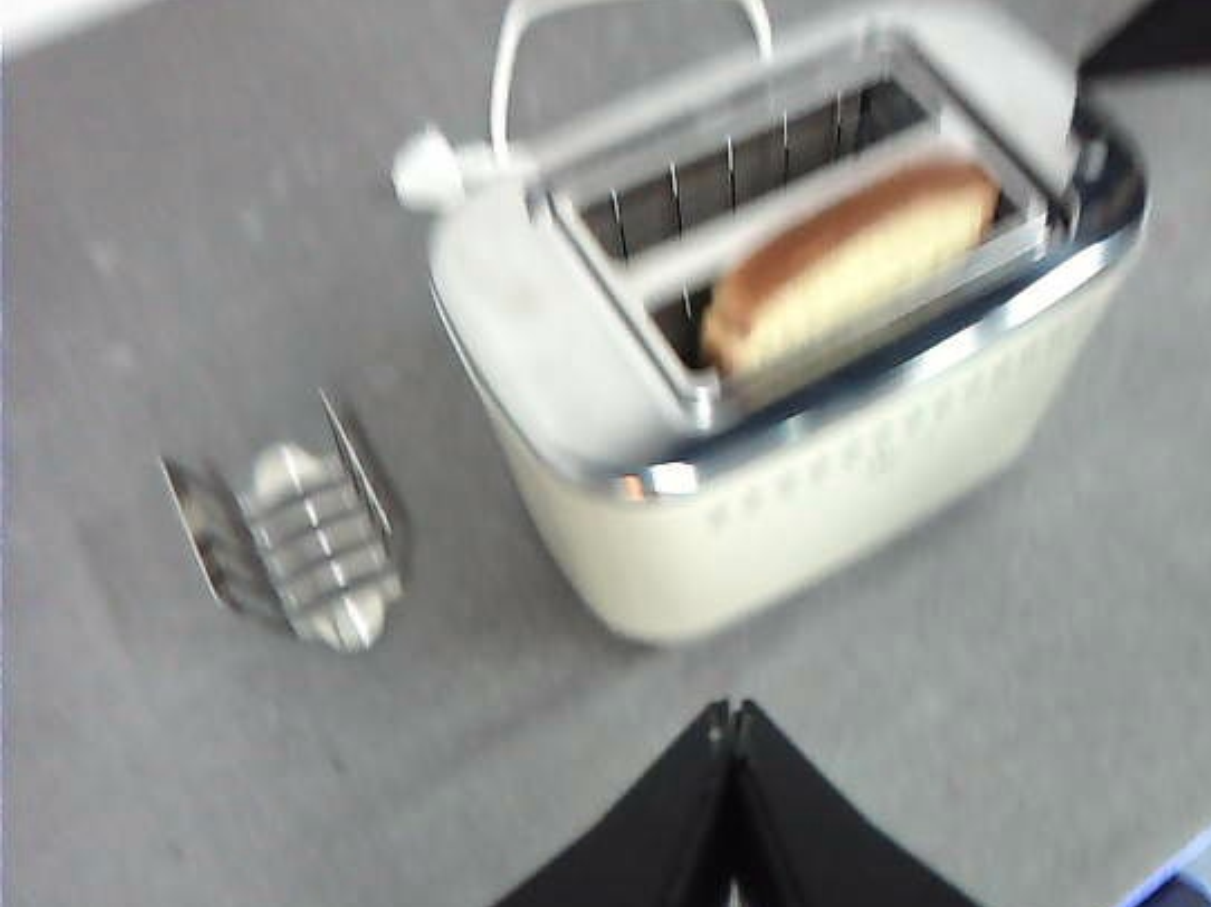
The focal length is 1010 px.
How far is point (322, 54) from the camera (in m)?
0.632
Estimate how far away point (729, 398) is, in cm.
32.2
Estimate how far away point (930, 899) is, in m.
0.082
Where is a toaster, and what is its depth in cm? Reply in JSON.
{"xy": [693, 494], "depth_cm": 31.8}
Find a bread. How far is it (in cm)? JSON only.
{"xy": [872, 246], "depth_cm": 33.8}
